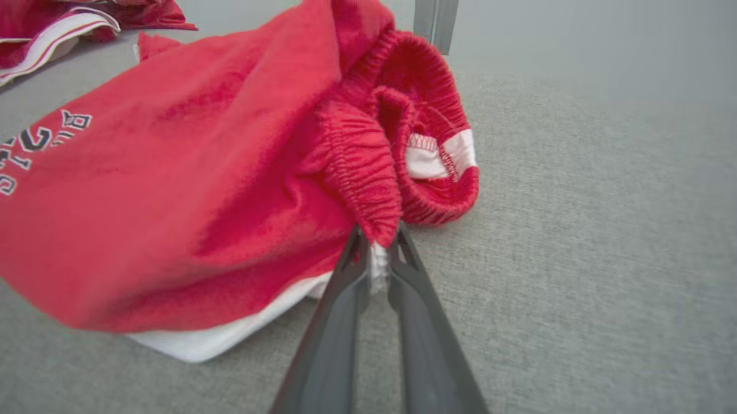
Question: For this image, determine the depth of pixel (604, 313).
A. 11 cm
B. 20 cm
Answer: A

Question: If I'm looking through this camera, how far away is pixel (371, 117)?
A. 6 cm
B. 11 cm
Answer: B

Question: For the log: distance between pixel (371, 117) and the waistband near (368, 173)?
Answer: 3 cm

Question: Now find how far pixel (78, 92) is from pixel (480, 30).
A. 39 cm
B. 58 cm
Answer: B

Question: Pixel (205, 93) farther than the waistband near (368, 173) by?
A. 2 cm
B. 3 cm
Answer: B

